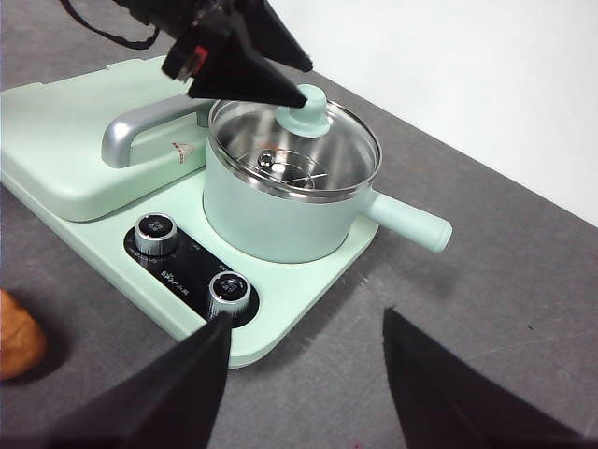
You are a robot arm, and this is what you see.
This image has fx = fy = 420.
how far between the spot at pixel (553,315) and the spot at pixel (491,306)
Give it in cm.
8.3 centimetres
Which has the larger depth value, the pot at pixel (280,210) or the spot at pixel (474,375)?
the pot at pixel (280,210)
Is the spot at pixel (11,186) nearer than 80 centimetres to the camera or not?
yes
Calculate the distance from the spot at pixel (324,119) to the pot at pixel (280,210). Give it in cm.
10.1 centimetres
